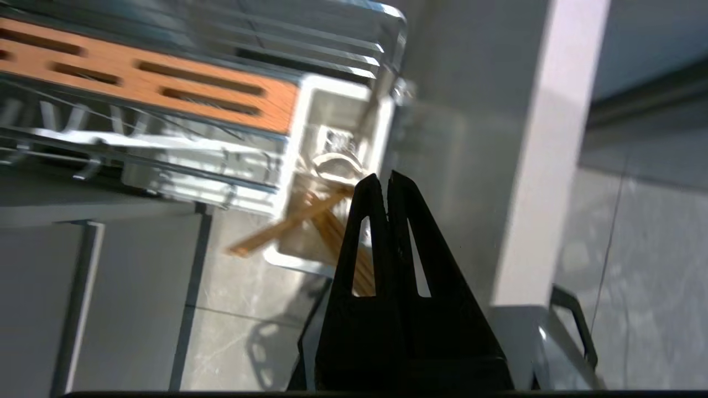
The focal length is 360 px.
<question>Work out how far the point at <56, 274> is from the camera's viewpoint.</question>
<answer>About 409 mm.</answer>
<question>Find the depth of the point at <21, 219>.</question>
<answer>About 363 mm.</answer>
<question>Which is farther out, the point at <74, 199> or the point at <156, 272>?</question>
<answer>The point at <156, 272>.</answer>
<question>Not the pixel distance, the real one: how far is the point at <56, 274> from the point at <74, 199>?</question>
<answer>About 93 mm.</answer>
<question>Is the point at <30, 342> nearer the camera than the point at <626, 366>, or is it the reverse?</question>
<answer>The point at <30, 342>.</answer>
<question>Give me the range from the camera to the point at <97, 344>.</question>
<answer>About 496 mm.</answer>
